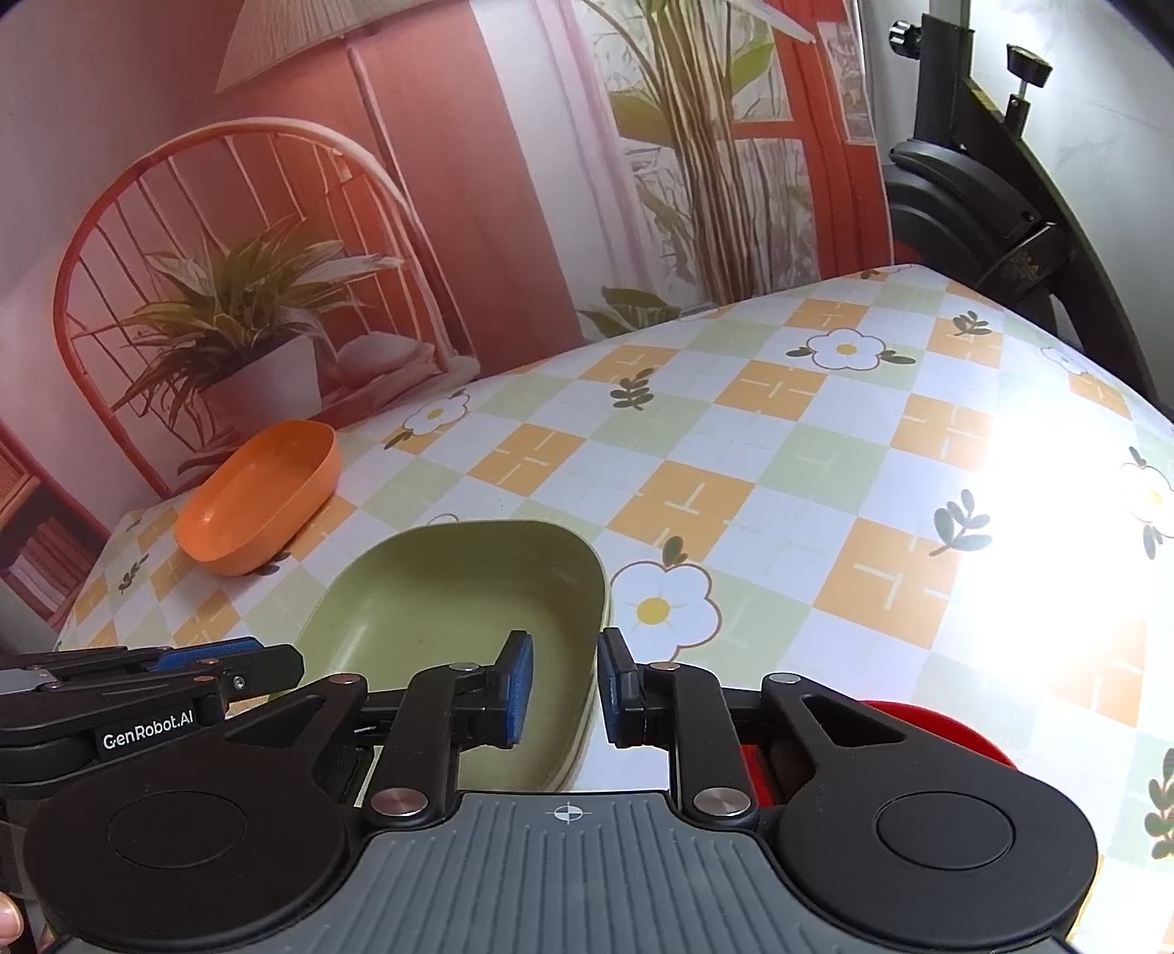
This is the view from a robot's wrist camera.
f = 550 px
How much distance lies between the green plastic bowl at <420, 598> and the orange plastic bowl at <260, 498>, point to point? Roughly 26 centimetres.
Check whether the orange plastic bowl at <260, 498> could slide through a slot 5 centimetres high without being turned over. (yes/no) Yes.
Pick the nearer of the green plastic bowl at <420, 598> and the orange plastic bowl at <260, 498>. The green plastic bowl.
